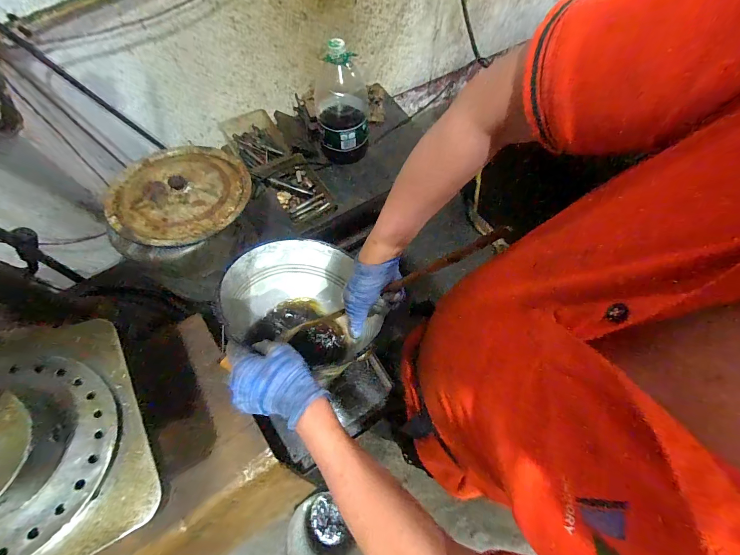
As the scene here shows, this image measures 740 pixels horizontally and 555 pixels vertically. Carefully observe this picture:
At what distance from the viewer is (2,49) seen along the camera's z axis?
75.2 centimetres

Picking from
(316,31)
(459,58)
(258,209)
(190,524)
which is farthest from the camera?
(459,58)

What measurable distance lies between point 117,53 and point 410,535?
131.2 cm

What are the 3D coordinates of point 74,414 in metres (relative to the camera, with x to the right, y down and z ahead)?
(-0.347, 0.161, 0.369)

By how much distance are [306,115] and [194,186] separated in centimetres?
72.9

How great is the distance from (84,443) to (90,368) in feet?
0.289

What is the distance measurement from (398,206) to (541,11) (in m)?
1.868

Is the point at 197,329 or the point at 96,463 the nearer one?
the point at 96,463

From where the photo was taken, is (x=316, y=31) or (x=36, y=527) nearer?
(x=36, y=527)

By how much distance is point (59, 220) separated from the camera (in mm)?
938

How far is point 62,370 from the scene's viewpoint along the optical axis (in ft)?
1.273

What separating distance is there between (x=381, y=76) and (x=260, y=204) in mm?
1000

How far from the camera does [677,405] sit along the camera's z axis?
139 mm

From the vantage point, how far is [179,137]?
1.207 m

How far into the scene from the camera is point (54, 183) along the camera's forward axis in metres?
0.879

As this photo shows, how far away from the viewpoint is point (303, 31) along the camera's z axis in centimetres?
116.4

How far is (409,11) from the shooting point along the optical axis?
1292mm

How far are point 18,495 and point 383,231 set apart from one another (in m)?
0.474

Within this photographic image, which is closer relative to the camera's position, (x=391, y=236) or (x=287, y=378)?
(x=287, y=378)

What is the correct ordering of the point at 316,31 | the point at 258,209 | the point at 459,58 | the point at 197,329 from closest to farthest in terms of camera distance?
the point at 197,329, the point at 258,209, the point at 316,31, the point at 459,58

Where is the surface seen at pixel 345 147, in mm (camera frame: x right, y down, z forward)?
(-84, -452, 1091)

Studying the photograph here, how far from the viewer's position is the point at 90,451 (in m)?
0.360

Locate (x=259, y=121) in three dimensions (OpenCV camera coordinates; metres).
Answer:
(-0.414, -0.583, 1.175)
